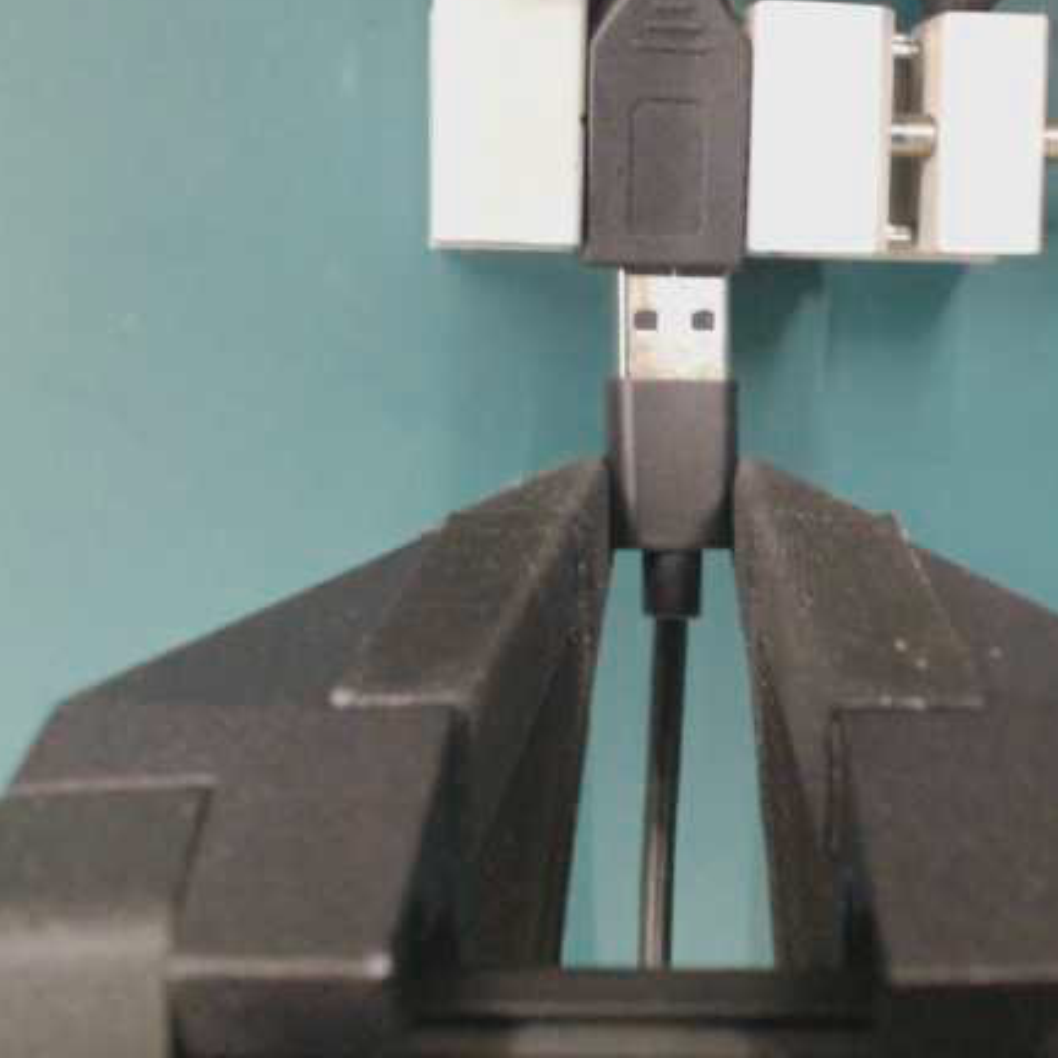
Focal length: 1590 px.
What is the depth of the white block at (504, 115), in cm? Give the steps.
True size ≈ 1.7 cm
Edges: (432, 115), (581, 115)
Apparent size = 581 - 432 = 149 px
Depth = focal length · true size / apparent size = 1590 · 1.7 / 149 = 18.1 cm
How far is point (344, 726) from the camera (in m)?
0.086
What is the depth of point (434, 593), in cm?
11.2
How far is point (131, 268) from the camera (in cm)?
20.5
